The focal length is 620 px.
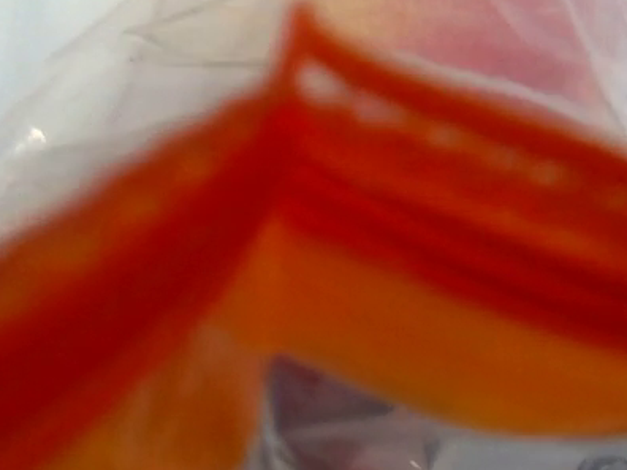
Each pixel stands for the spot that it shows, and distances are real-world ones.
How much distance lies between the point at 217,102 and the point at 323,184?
0.042 m

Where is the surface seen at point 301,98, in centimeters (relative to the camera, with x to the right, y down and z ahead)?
(-0.4, -4.2, 19.4)

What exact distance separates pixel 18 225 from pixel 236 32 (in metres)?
0.096

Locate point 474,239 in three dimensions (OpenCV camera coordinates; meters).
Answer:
(0.047, 0.002, 0.184)

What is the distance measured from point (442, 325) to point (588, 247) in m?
0.046

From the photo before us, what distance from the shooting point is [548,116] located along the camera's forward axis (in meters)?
0.184

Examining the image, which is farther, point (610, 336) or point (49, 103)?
point (49, 103)

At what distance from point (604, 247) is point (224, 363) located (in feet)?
0.382

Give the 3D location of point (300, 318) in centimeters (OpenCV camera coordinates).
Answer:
(-0.4, 2.6, 18.8)

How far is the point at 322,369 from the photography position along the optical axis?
0.609 feet

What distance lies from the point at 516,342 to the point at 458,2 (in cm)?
10.1

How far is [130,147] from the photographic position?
197mm

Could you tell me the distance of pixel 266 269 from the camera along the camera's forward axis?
0.630 feet

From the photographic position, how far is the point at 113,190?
195 millimetres

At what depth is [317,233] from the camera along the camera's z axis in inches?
7.56

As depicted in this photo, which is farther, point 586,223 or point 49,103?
point 49,103

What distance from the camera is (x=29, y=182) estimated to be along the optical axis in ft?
0.660

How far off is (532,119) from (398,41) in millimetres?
46

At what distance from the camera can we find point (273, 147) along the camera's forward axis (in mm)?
194

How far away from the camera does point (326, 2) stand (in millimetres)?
194
